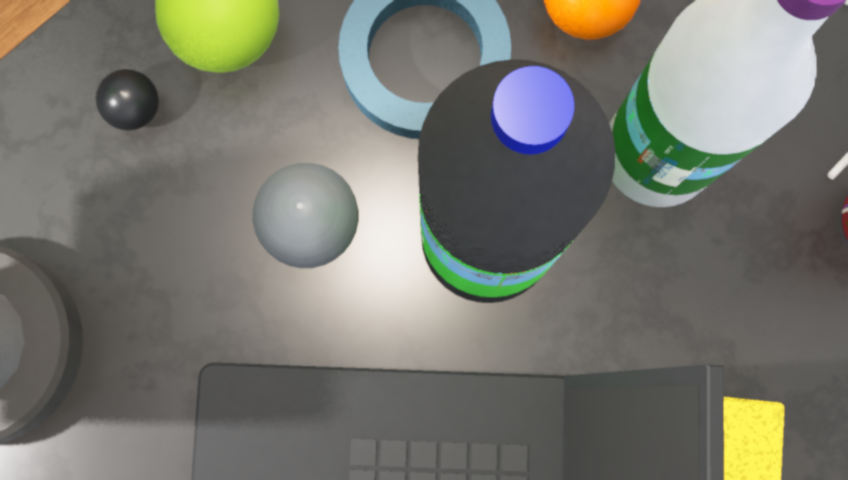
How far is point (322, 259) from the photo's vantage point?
659mm

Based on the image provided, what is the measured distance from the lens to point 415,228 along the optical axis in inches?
27.81

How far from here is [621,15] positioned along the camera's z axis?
2.239 ft

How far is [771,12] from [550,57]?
0.289 metres

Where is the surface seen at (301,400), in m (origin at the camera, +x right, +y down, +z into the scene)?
(-0.078, 0.102, 0.677)

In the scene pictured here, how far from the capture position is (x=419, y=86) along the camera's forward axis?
0.721 m

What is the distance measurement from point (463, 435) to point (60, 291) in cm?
27.0

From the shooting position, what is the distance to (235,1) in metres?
0.659

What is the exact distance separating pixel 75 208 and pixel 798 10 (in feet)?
1.573

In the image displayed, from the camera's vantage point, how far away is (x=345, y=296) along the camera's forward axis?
2.295ft

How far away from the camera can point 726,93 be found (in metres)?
0.502

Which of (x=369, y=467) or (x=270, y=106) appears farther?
(x=270, y=106)

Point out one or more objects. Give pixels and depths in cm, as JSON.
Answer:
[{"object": "ball", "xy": [305, 215], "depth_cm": 64.1}]

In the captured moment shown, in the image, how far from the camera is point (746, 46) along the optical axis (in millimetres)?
477

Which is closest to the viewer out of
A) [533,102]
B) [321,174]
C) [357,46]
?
[533,102]

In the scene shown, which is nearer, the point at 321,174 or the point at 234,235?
the point at 321,174

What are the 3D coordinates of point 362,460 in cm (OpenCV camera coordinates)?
(-3.9, 13.8, 67.1)

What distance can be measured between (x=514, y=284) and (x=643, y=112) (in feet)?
0.387
